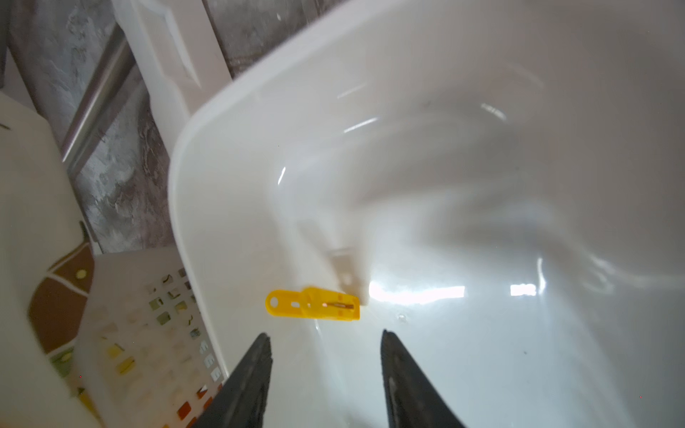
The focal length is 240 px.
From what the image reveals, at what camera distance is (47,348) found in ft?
0.336

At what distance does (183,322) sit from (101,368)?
0.048 metres

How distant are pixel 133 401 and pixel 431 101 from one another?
20.8cm

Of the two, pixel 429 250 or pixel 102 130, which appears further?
pixel 102 130

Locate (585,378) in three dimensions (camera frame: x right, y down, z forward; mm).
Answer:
(109, 66, 102)

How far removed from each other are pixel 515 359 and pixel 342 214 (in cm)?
11.2

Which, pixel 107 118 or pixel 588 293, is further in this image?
pixel 107 118

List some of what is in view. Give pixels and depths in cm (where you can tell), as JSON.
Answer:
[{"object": "white tub", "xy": [481, 148], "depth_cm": 10.3}, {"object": "loose yellow clothespin", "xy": [313, 304]}]

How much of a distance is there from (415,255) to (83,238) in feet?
0.563

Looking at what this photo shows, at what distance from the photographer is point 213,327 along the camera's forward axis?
0.124 m

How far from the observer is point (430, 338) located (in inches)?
5.62

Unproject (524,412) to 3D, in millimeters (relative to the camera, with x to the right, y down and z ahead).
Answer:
(102, 97, 124)

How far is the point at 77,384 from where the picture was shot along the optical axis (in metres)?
0.114

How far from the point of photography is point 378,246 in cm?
14.0

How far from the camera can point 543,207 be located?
0.096 meters

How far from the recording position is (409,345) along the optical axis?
0.151 m

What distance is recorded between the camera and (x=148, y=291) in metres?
0.159

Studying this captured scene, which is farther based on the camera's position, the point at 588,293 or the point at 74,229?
the point at 74,229
